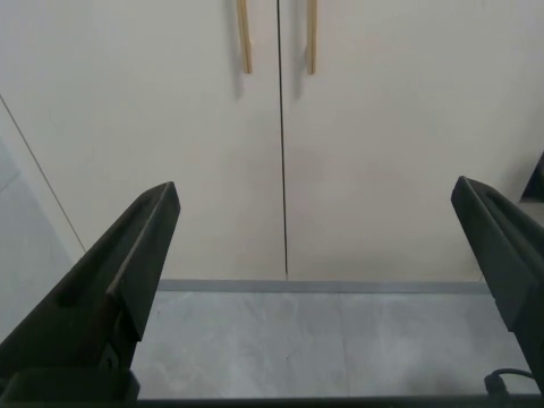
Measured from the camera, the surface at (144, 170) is 55.2 cm away.
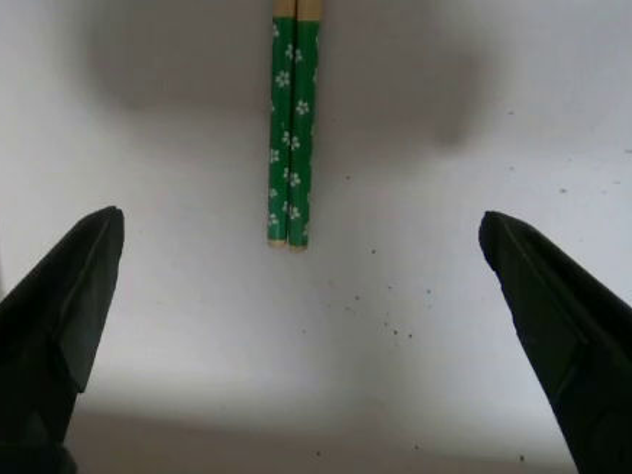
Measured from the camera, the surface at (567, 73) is 14.4 cm away.
